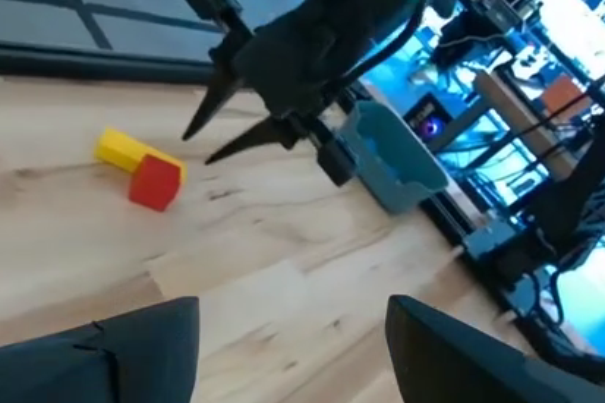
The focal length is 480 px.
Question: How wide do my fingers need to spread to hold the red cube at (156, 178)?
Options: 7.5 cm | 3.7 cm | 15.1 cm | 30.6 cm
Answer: 3.7 cm

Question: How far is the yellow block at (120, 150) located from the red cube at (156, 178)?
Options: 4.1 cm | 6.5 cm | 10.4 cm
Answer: 4.1 cm

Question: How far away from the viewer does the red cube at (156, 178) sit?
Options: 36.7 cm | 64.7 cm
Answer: 36.7 cm

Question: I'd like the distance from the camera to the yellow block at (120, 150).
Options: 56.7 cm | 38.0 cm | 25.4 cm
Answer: 38.0 cm

